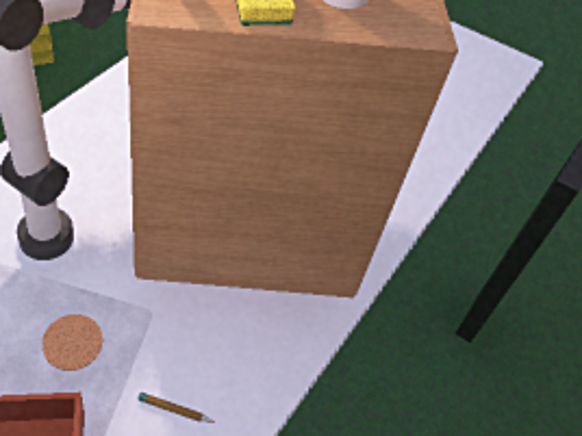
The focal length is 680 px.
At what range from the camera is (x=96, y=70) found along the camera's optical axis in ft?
8.188

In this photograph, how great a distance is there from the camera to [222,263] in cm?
113.1

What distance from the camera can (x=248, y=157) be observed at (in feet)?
3.045

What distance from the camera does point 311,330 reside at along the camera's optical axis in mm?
1165

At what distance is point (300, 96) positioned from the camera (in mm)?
842

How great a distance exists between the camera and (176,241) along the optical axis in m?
1.082

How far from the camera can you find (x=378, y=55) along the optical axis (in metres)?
0.795

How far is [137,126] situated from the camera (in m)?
0.876

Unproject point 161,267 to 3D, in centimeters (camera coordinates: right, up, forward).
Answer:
(-21.8, -8.1, 114.0)

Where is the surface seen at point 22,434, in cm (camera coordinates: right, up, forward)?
(-38.6, -30.9, 97.9)

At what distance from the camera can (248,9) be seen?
754 millimetres
